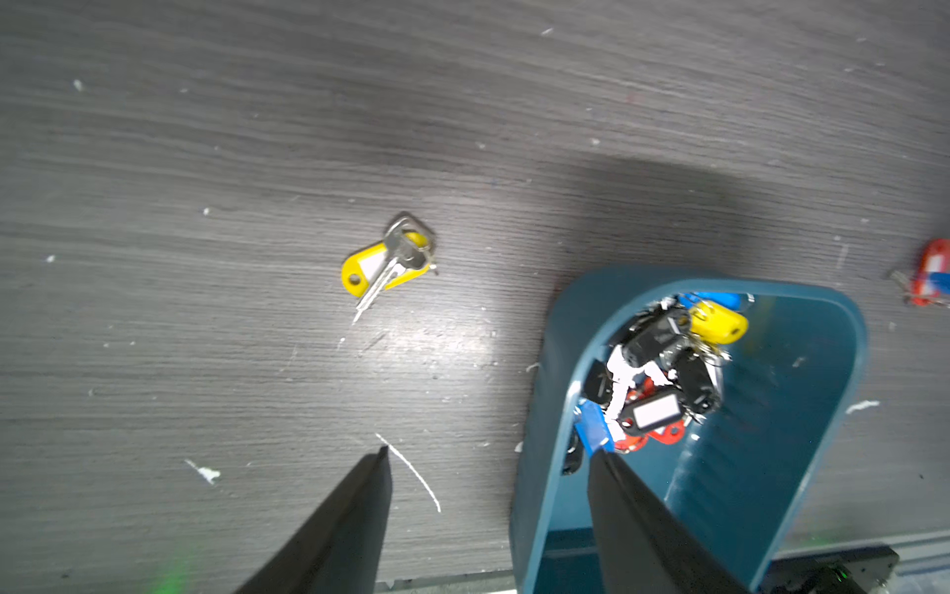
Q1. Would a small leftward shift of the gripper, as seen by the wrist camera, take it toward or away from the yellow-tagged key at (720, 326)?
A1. away from

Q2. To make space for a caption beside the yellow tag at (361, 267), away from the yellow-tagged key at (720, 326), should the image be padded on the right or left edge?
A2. left

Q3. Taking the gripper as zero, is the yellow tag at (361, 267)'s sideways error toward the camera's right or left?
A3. left

